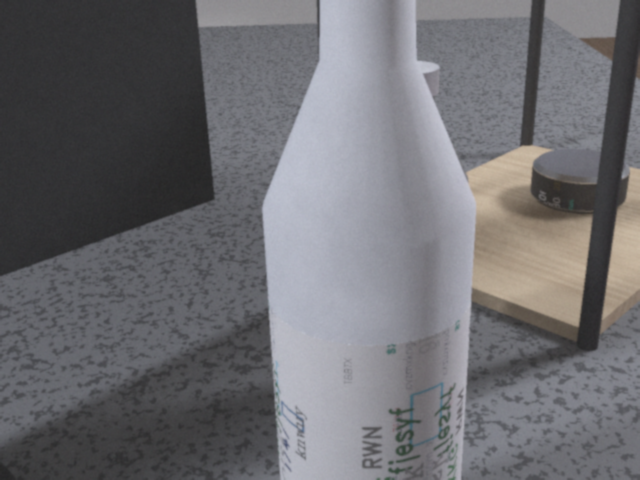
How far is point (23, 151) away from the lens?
428 millimetres

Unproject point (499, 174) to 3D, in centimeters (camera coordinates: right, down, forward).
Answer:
(18.1, -6.6, 79.2)

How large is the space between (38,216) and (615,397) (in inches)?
14.05

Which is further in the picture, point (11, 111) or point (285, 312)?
point (11, 111)

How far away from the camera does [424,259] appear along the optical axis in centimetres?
25.3

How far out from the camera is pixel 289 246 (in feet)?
0.853

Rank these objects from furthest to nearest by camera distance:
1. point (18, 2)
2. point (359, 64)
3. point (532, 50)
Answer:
point (532, 50)
point (18, 2)
point (359, 64)

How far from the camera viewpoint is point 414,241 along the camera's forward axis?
24.9 centimetres

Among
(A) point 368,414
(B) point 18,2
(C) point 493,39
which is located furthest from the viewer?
(C) point 493,39

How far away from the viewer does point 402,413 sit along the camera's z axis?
0.904 ft

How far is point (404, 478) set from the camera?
0.947 feet

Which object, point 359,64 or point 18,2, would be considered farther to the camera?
point 18,2

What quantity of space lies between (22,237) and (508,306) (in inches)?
12.98

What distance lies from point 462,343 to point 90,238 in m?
0.271

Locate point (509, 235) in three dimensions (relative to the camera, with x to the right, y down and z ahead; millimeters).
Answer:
(160, -4, 661)

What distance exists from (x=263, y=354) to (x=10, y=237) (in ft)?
0.594

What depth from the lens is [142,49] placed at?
1.515ft

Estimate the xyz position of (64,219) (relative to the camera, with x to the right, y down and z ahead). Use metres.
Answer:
(-0.149, -0.012, 0.457)

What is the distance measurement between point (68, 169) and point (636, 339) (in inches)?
15.10

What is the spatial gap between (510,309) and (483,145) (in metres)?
0.386

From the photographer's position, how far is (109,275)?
0.642 m

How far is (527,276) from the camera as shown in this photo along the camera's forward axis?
1.949ft

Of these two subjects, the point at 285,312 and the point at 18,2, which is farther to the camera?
the point at 18,2
